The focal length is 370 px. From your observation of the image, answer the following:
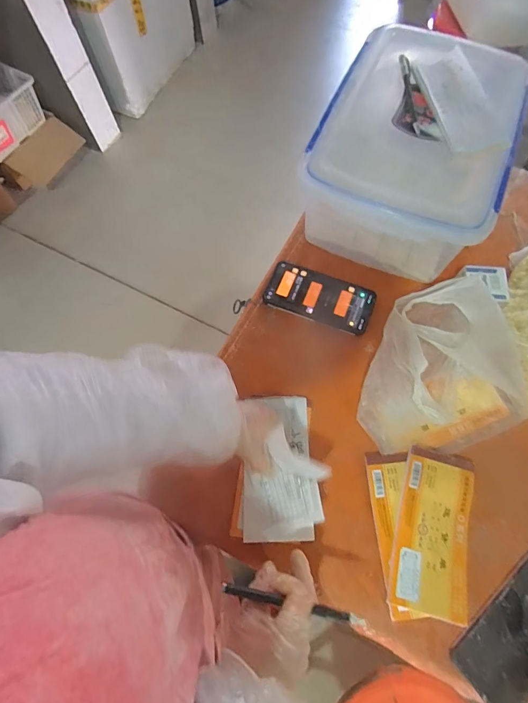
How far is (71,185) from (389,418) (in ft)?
5.759

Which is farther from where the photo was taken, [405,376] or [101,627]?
[405,376]

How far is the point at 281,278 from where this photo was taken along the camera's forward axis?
22.55 inches

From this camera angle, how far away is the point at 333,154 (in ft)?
1.599

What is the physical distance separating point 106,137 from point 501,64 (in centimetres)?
161.6

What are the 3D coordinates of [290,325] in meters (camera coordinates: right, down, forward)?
(0.040, -0.039, 0.554)

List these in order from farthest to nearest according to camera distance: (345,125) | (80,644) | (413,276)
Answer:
(413,276), (345,125), (80,644)

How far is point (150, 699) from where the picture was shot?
0.707ft

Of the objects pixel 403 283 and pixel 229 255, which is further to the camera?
pixel 229 255

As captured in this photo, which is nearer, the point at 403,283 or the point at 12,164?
the point at 403,283

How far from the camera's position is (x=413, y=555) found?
42.6cm

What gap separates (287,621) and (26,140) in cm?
186.4

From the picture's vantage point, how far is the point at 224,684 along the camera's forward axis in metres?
0.290

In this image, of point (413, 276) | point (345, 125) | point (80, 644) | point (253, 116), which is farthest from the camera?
point (253, 116)

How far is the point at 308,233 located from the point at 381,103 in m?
0.217

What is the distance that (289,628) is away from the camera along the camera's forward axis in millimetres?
320

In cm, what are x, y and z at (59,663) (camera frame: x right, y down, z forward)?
(-9.7, 14.9, 18.2)

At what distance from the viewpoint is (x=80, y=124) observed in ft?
5.356

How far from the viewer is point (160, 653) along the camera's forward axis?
0.246m

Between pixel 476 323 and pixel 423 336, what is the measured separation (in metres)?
0.060

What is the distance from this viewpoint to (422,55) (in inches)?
21.66

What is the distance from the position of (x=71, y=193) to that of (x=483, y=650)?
6.425 ft

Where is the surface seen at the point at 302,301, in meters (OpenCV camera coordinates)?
(0.059, -0.076, 0.560)
